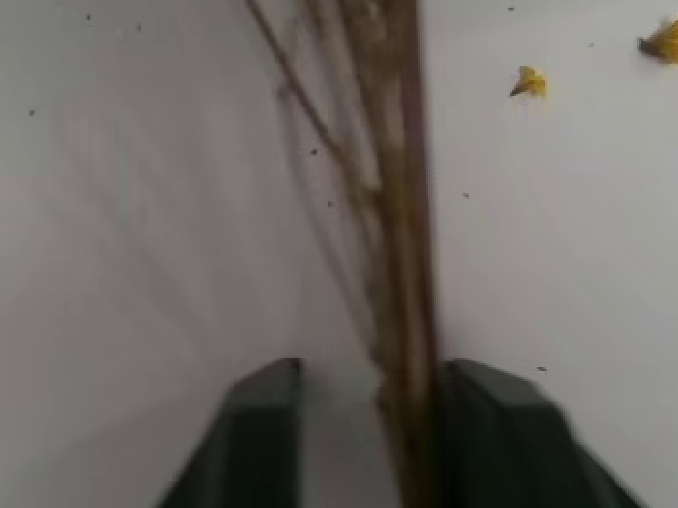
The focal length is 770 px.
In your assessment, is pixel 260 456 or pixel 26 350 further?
pixel 26 350

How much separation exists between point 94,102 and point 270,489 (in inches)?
2.63

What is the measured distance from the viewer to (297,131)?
0.11 metres

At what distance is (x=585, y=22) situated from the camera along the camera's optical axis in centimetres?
11.3

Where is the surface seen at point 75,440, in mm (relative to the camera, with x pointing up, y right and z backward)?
(-26, -37, -104)

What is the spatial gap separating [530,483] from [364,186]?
0.05 meters

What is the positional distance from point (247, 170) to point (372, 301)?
0.084 feet

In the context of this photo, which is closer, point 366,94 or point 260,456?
point 260,456

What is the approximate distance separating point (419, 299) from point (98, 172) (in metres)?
0.05

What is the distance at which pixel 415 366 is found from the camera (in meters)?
0.10

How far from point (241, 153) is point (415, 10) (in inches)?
1.19

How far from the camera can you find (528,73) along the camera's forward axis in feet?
0.36

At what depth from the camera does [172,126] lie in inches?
4.35

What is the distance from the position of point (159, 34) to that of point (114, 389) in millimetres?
51

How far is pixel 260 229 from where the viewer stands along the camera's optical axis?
108mm

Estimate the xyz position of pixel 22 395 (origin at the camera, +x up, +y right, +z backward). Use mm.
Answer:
(-20, -45, -105)

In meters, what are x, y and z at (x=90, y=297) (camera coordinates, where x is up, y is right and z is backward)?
(-0.006, -0.035, -0.108)

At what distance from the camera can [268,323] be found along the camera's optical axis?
0.11m

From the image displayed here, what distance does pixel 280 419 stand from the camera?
7.6 cm

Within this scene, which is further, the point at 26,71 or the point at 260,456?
the point at 26,71

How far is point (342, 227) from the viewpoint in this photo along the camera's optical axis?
0.349ft
